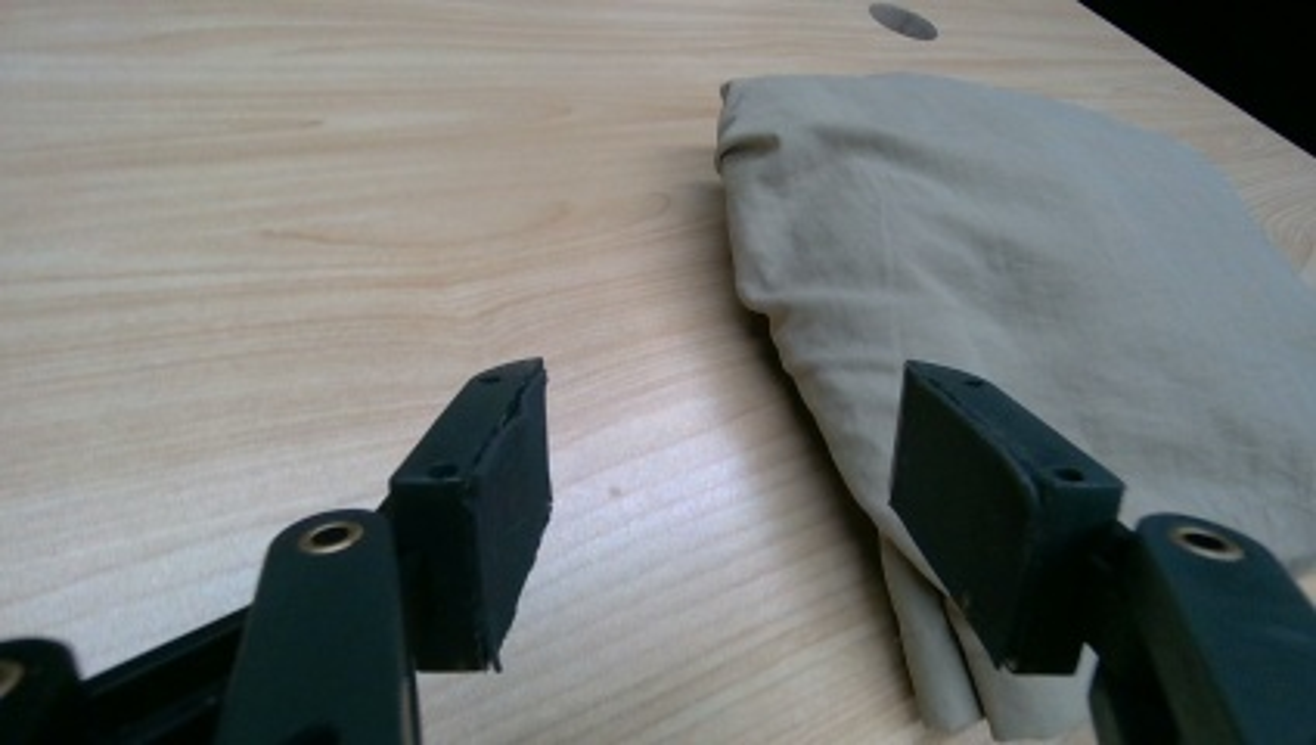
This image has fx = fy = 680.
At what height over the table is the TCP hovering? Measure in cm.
6.9cm

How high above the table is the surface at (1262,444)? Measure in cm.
3.1cm

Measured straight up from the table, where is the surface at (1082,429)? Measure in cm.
2.9cm

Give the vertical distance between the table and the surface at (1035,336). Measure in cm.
4.0cm

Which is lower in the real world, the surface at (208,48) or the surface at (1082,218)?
the surface at (208,48)

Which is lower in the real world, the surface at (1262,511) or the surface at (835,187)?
the surface at (1262,511)

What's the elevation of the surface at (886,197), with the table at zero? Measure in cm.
5.3cm

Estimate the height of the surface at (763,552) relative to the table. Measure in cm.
0.0cm

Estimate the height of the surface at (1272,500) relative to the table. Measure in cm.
2.0cm

